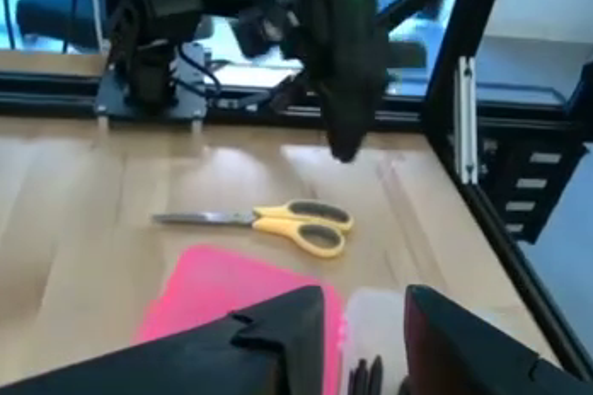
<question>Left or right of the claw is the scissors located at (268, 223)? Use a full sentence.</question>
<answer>To bring the tool in line with the scissors located at (268, 223), nudge it left.</answer>
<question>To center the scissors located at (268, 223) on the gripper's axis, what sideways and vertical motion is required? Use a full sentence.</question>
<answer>To line the gripper up with the scissors located at (268, 223) in its own frame, it should move 4.1 cm to the left and 13.4 cm down.</answer>
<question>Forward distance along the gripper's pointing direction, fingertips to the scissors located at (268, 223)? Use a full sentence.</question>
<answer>The fingertips would draw even with the scissors located at (268, 223) after a forward move of 40.5 cm.</answer>
